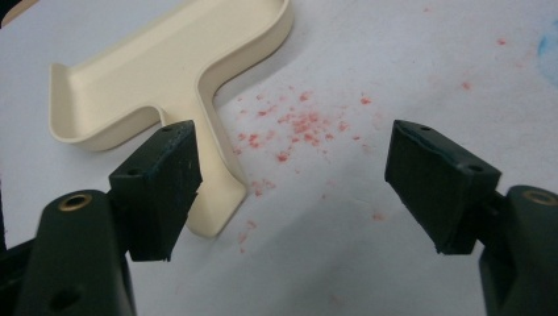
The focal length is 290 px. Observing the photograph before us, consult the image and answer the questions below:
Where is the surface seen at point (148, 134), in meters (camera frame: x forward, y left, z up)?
(0.180, 0.083, 0.015)

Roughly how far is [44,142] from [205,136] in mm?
140

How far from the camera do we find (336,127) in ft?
0.471

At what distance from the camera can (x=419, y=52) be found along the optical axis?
0.147 metres

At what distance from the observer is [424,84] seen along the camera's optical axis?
139 millimetres

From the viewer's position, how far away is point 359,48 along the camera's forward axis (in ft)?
0.521

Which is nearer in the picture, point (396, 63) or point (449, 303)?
point (449, 303)

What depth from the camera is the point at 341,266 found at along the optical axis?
118 millimetres

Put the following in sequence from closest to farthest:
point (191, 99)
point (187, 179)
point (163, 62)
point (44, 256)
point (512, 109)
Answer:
point (44, 256), point (187, 179), point (512, 109), point (191, 99), point (163, 62)

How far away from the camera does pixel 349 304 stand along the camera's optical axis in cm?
11.2

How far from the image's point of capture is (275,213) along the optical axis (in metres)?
0.135

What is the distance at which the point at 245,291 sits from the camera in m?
0.125

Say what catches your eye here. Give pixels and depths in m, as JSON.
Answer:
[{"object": "dustpan", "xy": [170, 73], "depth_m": 0.195}]

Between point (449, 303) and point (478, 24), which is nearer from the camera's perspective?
point (449, 303)

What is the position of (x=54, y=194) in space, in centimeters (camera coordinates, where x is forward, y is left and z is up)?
(18.6, 14.7, -2.3)

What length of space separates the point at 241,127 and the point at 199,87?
31mm

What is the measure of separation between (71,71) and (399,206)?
0.254 metres

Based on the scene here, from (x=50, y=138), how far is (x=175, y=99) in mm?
108
